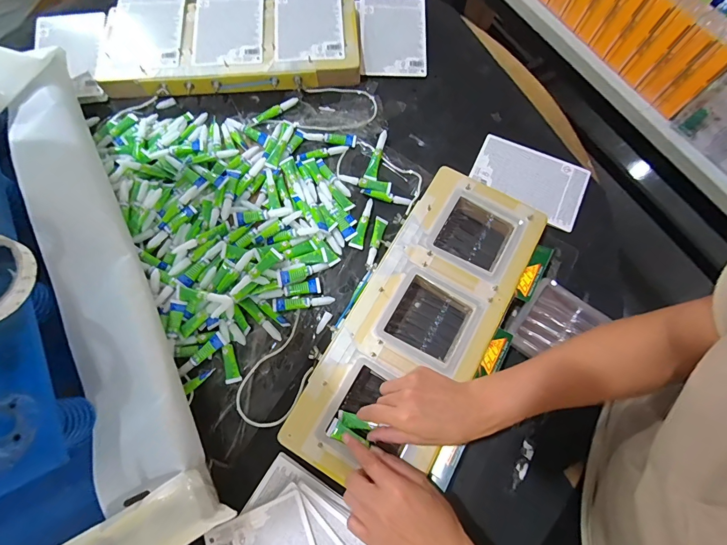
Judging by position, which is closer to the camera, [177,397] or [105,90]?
[177,397]

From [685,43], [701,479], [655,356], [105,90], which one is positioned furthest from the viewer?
[105,90]

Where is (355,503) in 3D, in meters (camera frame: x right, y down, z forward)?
(-0.008, 0.229, 0.357)

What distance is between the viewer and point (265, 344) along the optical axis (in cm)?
48.1

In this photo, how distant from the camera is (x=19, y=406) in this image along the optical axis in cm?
31.3

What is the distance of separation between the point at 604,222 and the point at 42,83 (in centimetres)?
84.9

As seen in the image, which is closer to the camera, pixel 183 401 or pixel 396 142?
pixel 183 401

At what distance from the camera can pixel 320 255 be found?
0.506 metres

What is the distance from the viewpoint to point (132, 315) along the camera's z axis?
0.416m

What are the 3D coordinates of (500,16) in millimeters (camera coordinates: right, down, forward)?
(285, -535, 752)

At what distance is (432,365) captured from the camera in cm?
43.6

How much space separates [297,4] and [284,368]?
0.610 meters

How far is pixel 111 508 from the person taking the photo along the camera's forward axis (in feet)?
1.118

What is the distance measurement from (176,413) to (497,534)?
38.7 cm

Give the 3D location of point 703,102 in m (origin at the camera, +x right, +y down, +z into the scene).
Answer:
(0.498, -0.250, 0.528)

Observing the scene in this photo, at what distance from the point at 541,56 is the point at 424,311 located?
1.984 ft

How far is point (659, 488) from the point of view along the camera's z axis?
10.97 inches

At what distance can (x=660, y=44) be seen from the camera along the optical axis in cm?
56.5

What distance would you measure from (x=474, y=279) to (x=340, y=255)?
0.186 m

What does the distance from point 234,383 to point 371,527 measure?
23.3cm

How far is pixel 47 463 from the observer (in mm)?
308

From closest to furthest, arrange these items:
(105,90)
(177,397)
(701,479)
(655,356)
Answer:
(701,479) < (655,356) < (177,397) < (105,90)
